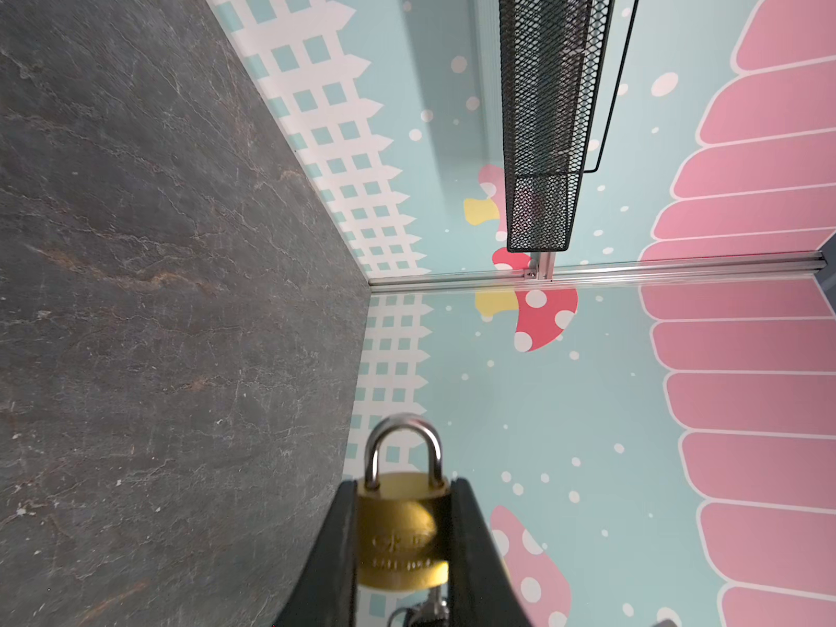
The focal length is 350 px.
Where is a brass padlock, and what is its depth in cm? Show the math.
Pixel: (404, 503)
Endpoints: (357, 502), (449, 502)
Size in pixels = 449 - 357 = 92 px
Real size ≈ 2.2 cm
Distance from the camera = focal length × real size / size in pixels = 350 × 2.2 / 92 = 8.4 cm
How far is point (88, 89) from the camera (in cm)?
28.7
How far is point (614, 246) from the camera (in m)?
0.753
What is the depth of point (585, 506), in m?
0.625
